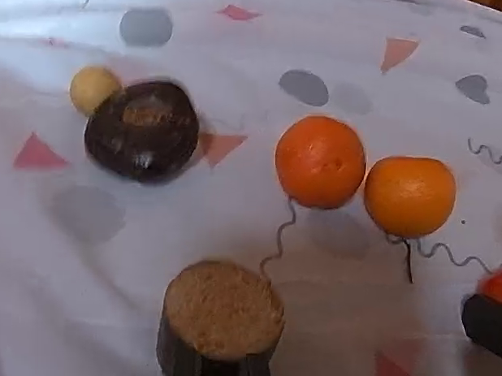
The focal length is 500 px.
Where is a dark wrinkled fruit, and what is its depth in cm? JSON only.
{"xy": [140, 132], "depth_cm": 19.7}
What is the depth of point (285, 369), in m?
0.159
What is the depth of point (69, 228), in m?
0.181
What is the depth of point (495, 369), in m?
0.169
